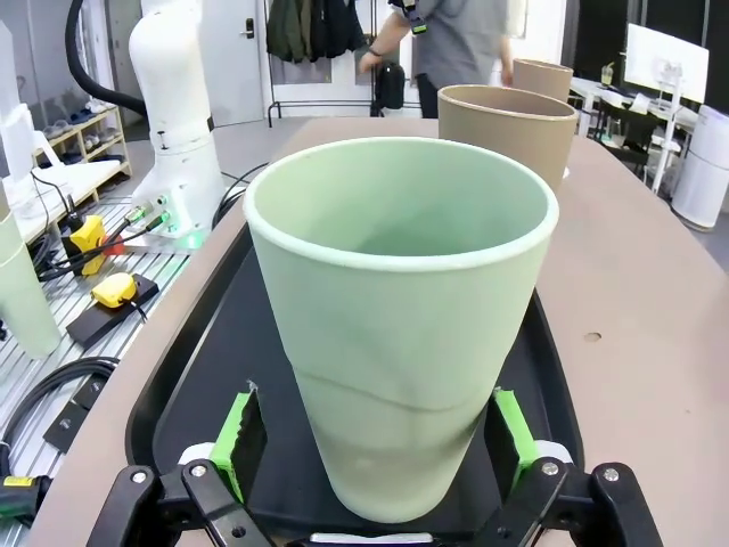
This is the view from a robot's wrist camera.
Measured from the camera, the brown cup near (507, 131) sits behind the mint cup near (398, 331) by 4 inches.
Along the optical axis, the surface at (392, 66) is offset behind the surface at (197, 262) by 117 inches.
The distance from the camera to the surface at (628, 290) is 13 inches.
From the look of it, the surface at (713, 316) is 12 inches from the camera.
Looking at the surface at (578, 63) and the surface at (99, 442), the one further back is the surface at (578, 63).
Seen from the camera, the surface at (378, 84) lies at a depth of 136 inches.
Measured point to point, the mint cup near (398, 331) and the brown cup near (507, 131) are 6 inches apart.
